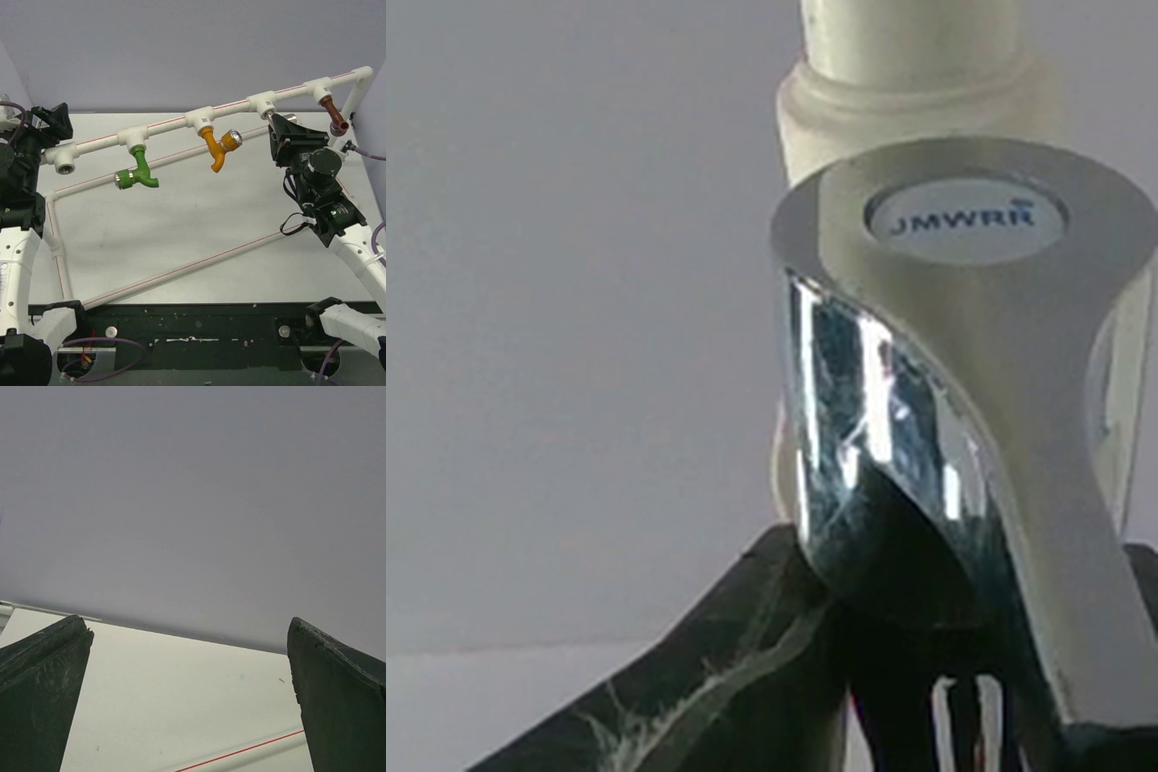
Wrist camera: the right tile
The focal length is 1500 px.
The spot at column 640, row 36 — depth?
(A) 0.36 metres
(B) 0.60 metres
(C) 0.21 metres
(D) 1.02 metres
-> B
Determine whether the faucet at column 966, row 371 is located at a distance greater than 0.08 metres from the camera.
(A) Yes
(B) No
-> A
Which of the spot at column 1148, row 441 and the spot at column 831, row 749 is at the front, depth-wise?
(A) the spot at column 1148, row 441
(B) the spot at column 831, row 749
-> B
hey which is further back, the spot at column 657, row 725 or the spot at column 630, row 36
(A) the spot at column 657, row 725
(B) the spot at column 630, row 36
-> B
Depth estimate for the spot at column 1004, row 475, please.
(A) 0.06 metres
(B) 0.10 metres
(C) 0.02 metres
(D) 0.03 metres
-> B
